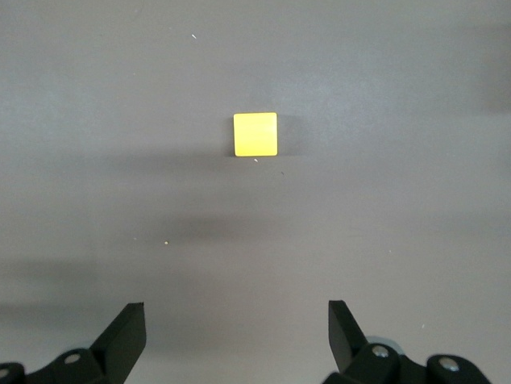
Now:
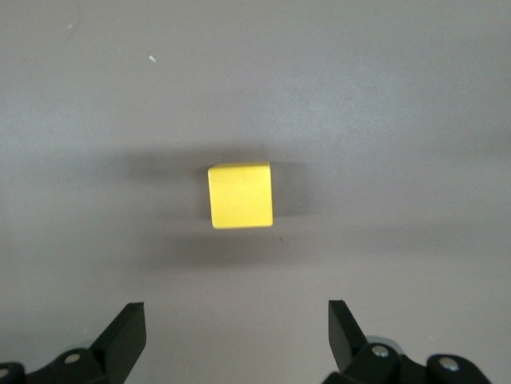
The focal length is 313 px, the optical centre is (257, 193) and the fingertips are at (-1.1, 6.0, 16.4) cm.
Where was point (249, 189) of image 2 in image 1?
[261, 128]
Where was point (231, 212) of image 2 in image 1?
[248, 145]
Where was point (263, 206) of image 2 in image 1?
[271, 141]
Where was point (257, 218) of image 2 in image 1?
[266, 150]
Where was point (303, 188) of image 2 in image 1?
[299, 134]
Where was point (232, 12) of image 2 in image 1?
[253, 4]
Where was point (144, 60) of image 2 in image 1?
[188, 37]
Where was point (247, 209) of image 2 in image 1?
[259, 143]
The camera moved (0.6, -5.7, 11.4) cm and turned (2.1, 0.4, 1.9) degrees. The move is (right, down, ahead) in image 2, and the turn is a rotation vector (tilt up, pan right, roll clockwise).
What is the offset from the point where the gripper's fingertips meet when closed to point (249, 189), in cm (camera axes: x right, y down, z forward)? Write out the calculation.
Match in image 1: (261, 128)
Lens distortion: small
With the camera's turn undone = (261, 128) rotated by (-2.1, -0.4, -1.9) degrees = (257, 140)
Disparity in y = 140 - 189 = -49 px
Pixels from centre = 140 - 193 = -53 px
Depth = (focal length * move down - pixels from centre * move ahead) / disparity = (313 * (-5.7) - (-53) * 11.4) / (-49) = (-1784.1 - (-604.2)) / (-49) = -1179.9 / (-49) = 24.1 cm
Right of the camera = (x - centre x) * depth / focal length = (249 - 257) * 24.1 / 313 = -0.6 cm
Down from the camera = (y - centre y) * depth / focal length = (189 - 193) * 24.1 / 313 = -0.3 cm
From the fingertips = (right, down, depth) - fingertips = (-0.6, -0.3, 24.1) - (-1.1, 6.0, 16.4) = (0.5, -6.3, 7.7) cm
Between the fingers? no
